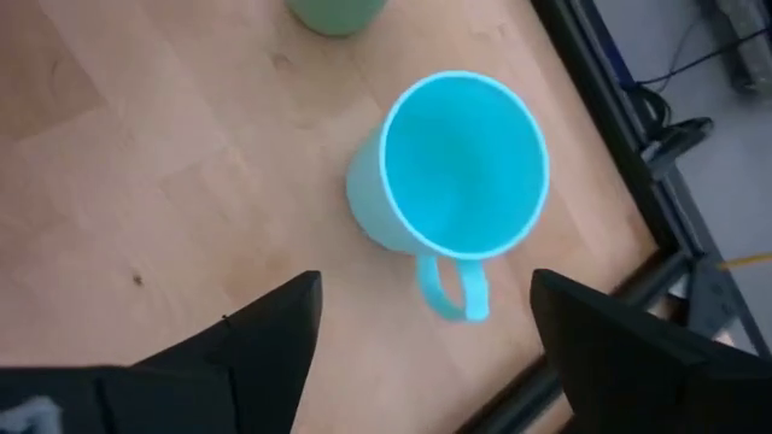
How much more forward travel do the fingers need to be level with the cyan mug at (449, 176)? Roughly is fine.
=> 15 centimetres.
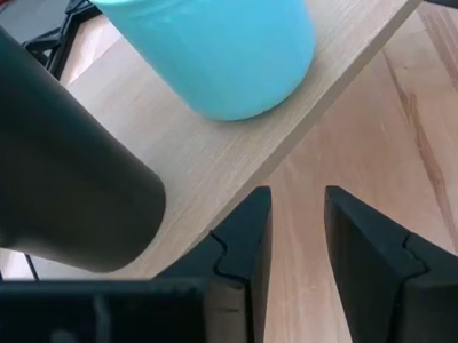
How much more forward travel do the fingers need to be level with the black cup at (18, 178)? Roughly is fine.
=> 2 centimetres.
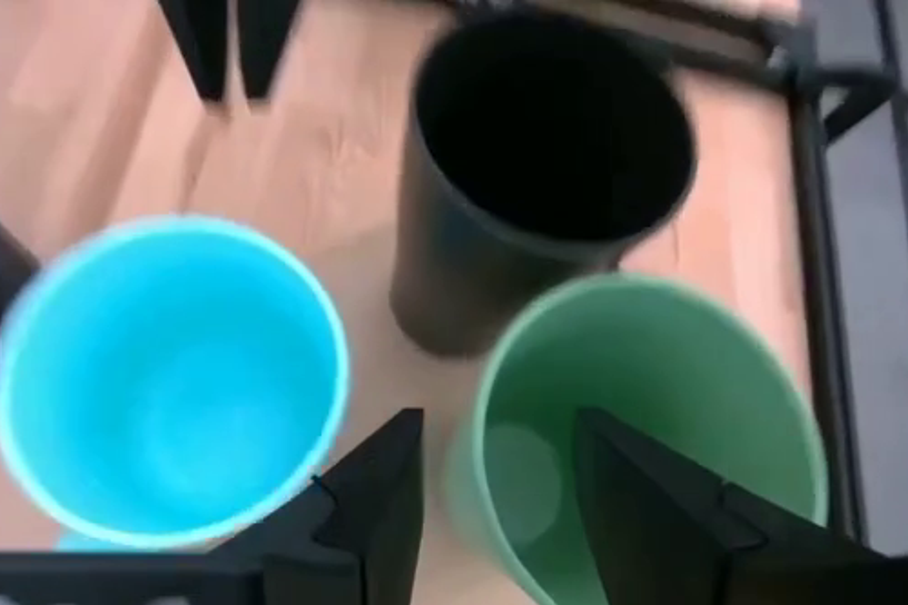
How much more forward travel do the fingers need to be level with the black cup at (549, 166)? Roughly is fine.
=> 11 centimetres.
